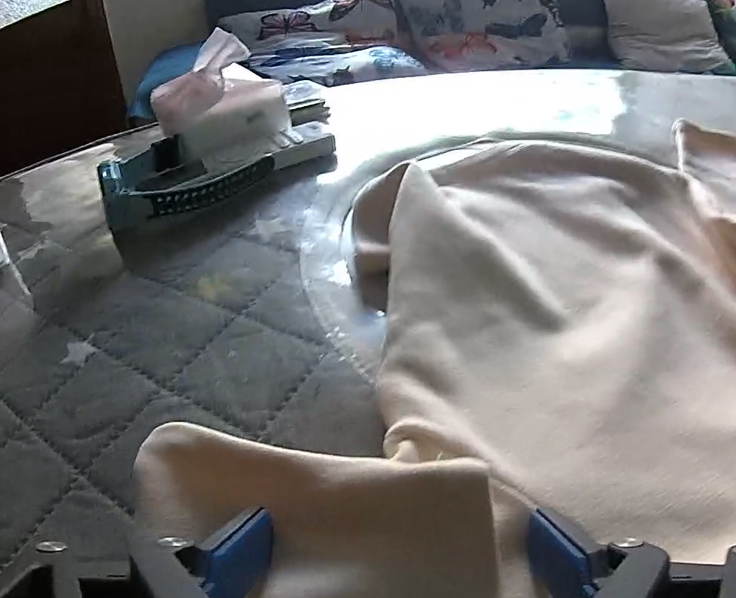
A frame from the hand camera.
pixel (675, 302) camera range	24 centimeters
